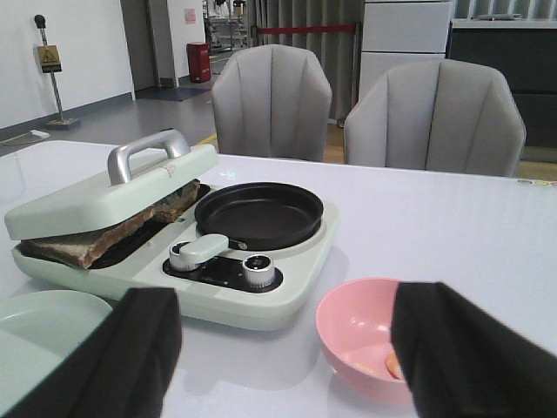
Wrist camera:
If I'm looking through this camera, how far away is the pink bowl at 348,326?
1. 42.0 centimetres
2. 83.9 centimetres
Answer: 1
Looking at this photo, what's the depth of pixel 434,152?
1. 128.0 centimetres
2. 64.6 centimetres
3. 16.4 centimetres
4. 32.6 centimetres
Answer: 1
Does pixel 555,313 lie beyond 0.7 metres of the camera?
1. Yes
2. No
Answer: 2
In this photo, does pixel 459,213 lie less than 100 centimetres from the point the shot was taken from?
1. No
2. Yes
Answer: 2
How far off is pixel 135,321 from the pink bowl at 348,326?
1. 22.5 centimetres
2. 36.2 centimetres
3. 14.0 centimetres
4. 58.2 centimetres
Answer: 2
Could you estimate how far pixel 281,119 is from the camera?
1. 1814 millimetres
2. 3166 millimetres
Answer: 1
